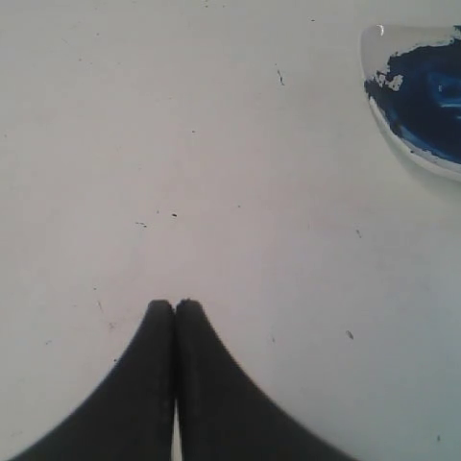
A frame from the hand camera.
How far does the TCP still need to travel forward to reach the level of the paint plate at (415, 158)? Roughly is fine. Around 9 in to go.
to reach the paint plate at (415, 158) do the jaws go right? yep
